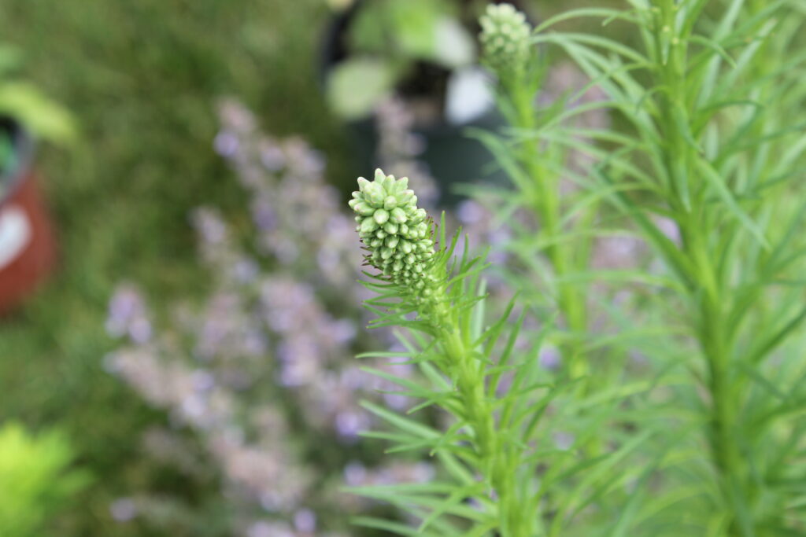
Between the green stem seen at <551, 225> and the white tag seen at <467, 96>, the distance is 0.50m.
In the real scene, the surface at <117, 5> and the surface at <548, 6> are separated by 0.45m, point to point.
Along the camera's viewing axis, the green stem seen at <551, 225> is 0.63m out.
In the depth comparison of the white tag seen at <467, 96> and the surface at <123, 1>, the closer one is the white tag seen at <467, 96>.
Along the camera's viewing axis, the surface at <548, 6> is 1.31m out.
